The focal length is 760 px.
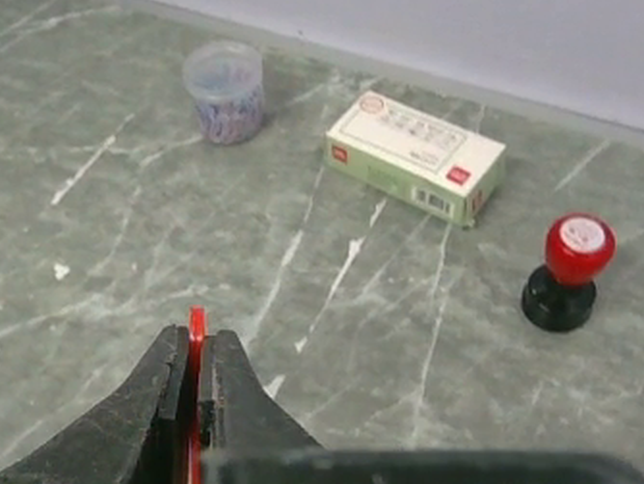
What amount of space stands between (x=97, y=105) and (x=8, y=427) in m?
0.287

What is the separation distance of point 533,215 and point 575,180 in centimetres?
4.5

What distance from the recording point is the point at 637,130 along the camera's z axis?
23.36 inches

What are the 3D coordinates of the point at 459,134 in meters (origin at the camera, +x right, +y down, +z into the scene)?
(0.093, -0.074, 0.534)

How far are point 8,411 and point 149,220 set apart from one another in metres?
0.167

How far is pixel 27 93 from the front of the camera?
25.03 inches

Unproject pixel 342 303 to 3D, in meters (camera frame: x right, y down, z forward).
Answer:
(0.012, 0.040, 0.499)

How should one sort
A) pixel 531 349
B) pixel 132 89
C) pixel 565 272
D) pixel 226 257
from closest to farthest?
pixel 565 272, pixel 531 349, pixel 226 257, pixel 132 89

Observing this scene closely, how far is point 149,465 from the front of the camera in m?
0.079

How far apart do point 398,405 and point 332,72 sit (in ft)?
0.976

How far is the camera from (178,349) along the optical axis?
126 millimetres

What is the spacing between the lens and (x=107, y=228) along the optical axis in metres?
0.543

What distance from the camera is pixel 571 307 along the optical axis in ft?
1.536

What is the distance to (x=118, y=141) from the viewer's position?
0.595 m

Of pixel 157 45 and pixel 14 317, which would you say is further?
pixel 157 45

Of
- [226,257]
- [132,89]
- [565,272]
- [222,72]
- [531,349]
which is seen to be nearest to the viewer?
[565,272]

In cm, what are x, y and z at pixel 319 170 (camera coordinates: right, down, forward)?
(-0.3, -5.3, 56.9)

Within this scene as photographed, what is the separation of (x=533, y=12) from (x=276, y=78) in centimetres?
20.1

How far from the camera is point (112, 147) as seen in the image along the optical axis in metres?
0.592

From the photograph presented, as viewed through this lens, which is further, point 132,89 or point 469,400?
point 132,89

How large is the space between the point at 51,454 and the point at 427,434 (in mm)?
385

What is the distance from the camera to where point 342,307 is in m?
0.498

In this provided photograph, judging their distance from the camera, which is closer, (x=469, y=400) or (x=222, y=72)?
(x=469, y=400)
